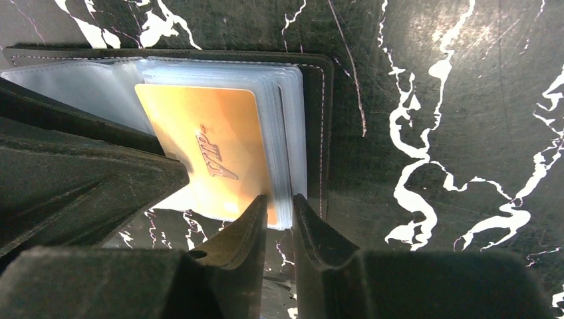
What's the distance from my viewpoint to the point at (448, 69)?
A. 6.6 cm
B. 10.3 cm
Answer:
B. 10.3 cm
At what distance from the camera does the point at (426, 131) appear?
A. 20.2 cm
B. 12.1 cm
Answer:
B. 12.1 cm
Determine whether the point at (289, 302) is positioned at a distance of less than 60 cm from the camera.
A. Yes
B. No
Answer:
A. Yes
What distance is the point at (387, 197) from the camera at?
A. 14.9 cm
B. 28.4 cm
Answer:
A. 14.9 cm
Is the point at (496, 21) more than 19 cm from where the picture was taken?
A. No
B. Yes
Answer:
A. No
